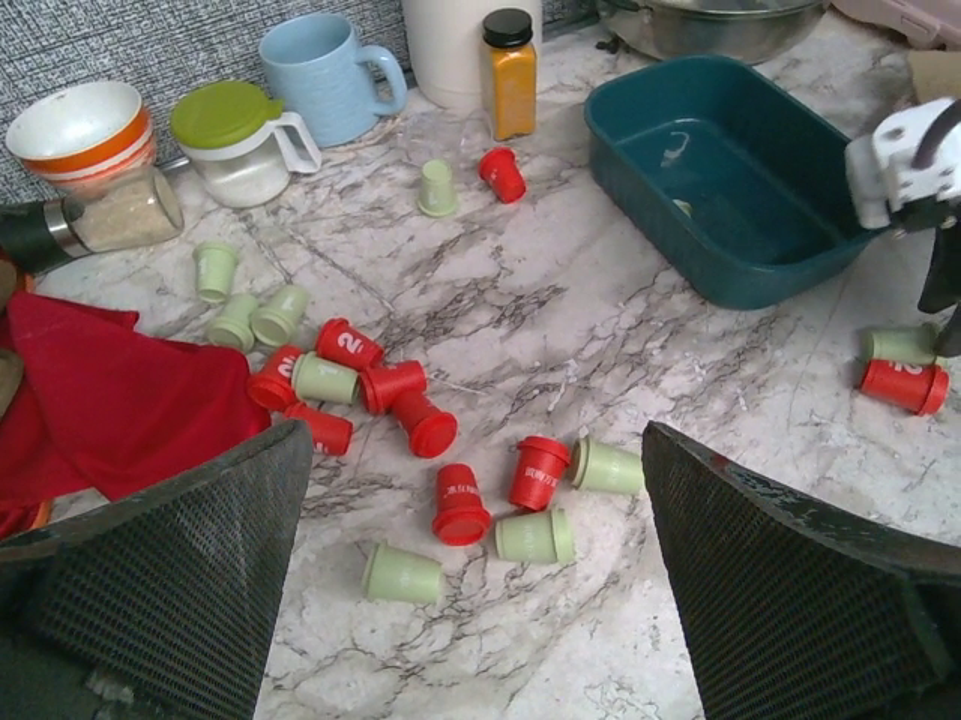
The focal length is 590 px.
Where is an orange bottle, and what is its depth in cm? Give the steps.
Location: (508, 68)
Edge pixels: (482, 74), (535, 74)
Size in pixels = 535 - 482 = 53 px
True size ~ 4.7 cm
Distance = focal length * true size / size in pixels = 590 * 4.7 / 53 = 52.3 cm
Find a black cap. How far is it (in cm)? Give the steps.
Location: (508, 29)
Edge pixels: (484, 28), (532, 28)
Size in pixels = 532 - 484 = 48 px
True size ~ 4.1 cm
Distance = focal length * true size / size in pixels = 590 * 4.1 / 48 = 50.4 cm
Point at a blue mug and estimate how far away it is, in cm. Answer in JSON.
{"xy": [341, 111], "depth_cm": 54.8}
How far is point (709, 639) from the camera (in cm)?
10.6
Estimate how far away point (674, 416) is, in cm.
40.9
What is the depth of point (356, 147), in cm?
58.1
